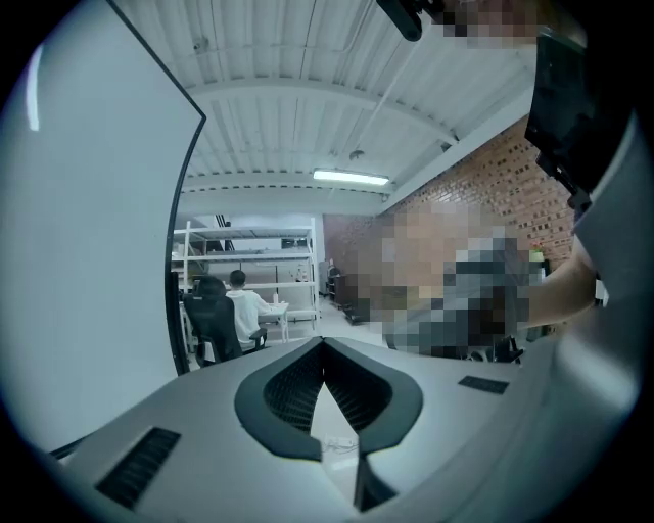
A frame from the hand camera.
Prompt: Does pixel (301, 200) sit beyond the 20 feet mark from the camera? Write 1 for yes and 0 for no.
Response: 0

Prompt: For pixel (300, 234) and pixel (320, 238), whose distance to the camera is larger? Reply in plain English.
Response: Pixel (320, 238) is the more distant one.

Prompt: How far from the camera would you say pixel (342, 311) is? Reply in plain English.
Response: Depth: 14.1 feet.

